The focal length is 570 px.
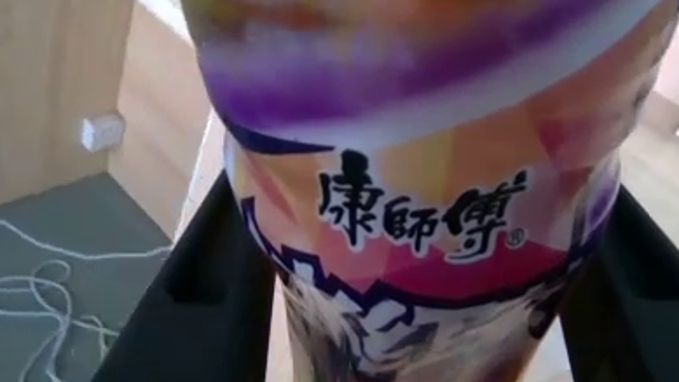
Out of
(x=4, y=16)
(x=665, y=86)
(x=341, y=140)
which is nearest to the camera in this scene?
(x=341, y=140)

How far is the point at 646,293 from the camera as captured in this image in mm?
85

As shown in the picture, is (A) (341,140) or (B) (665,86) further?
(B) (665,86)

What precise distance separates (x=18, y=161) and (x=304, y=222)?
1.501 m

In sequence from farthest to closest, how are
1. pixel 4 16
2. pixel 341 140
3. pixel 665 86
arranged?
pixel 4 16
pixel 665 86
pixel 341 140

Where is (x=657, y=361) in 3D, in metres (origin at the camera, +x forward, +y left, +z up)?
(0.072, -0.040, -0.022)

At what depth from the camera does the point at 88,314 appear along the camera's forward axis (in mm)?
1311

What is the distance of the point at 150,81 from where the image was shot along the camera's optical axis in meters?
1.377

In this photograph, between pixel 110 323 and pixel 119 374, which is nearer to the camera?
pixel 119 374

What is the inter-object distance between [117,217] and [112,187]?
10.4 cm

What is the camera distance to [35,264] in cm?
136.3

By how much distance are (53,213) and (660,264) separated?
1.577 metres

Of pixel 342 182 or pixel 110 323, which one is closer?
pixel 342 182

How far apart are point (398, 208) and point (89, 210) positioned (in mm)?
1577

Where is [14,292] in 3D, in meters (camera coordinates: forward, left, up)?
(1.305, 0.702, -0.218)

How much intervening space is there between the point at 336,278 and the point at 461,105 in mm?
31

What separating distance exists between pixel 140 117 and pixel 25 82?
0.875 ft

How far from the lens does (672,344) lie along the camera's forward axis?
0.075m

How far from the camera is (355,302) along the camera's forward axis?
8.2 centimetres

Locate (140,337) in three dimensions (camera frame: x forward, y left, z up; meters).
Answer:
(0.081, 0.027, -0.020)

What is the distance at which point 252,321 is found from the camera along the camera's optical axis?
88 millimetres

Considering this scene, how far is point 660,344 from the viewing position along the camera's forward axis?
0.075 metres

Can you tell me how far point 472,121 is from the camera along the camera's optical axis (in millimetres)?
63
